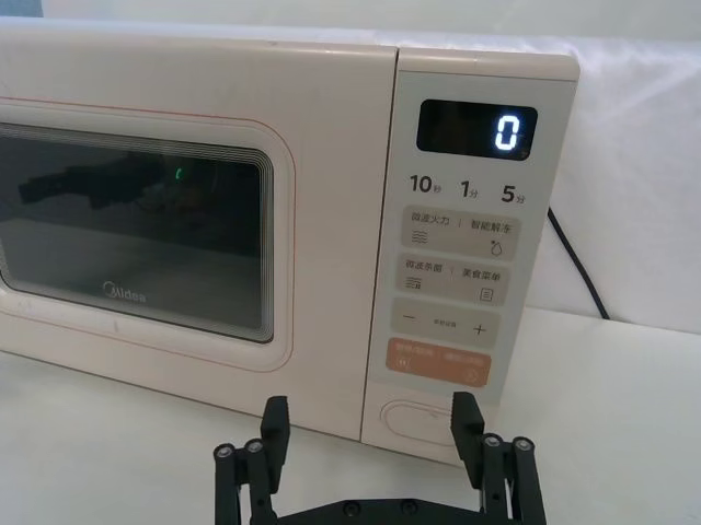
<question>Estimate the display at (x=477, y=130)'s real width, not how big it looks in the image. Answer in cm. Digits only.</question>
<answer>2.3</answer>
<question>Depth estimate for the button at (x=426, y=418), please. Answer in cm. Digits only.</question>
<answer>26.3</answer>
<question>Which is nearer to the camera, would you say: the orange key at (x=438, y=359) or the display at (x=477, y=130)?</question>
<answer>display</answer>
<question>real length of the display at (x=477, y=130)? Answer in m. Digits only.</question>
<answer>0.052</answer>
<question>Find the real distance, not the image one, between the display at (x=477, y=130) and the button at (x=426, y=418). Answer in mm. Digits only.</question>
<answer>169</answer>
